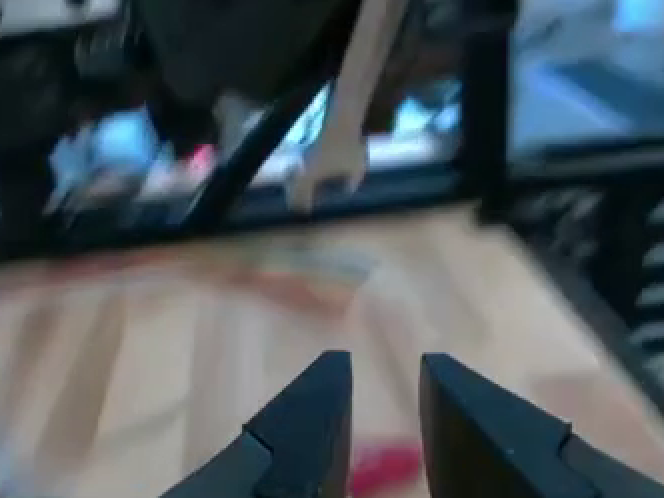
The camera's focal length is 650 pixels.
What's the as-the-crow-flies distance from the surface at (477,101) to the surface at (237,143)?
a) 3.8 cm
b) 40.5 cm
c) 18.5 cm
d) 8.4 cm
c)
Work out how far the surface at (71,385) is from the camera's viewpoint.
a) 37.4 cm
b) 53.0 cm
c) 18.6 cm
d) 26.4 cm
a)
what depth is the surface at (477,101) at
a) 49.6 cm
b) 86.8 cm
a)
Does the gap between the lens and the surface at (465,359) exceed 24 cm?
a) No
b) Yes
b)
